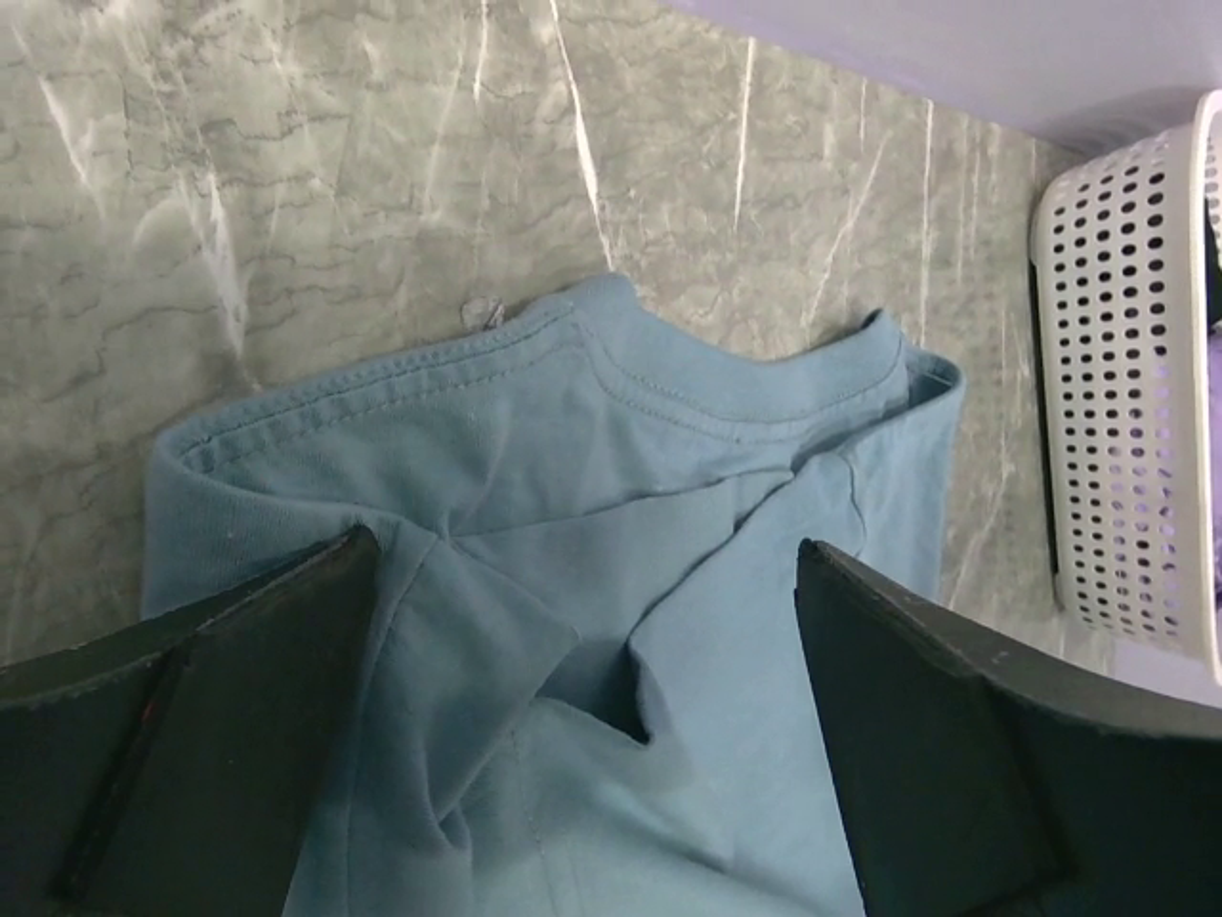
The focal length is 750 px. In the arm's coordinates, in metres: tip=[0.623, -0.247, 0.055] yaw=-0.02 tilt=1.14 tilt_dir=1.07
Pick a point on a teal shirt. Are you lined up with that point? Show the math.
Teal shirt: at (573, 440)
Going straight down, the gripper lands at: (481, 545)
Error right in the image ≈ 0.025 m
Error up in the image ≈ 0.027 m
Image right, in the arm's axes = (cos(yaw), sin(yaw)) = (cos(-0.02), sin(-0.02)) = (1.000, -0.020)
Image up, in the arm's axes = (-sin(yaw), cos(yaw)) = (0.020, 1.000)
Move = error right · image right + error up · image up = 0.025 · (1.000, -0.020) + 0.027 · (0.020, 1.000) = (0.026, 0.026) m
New position = tip + move = (0.623, -0.247) + (0.026, 0.026) = (0.649, -0.221) m
Length of the move = √(0.026² + 0.026²) = 0.037 m
Lined up (within 0.02 m)? 0.037 ≥ 0.02, so no
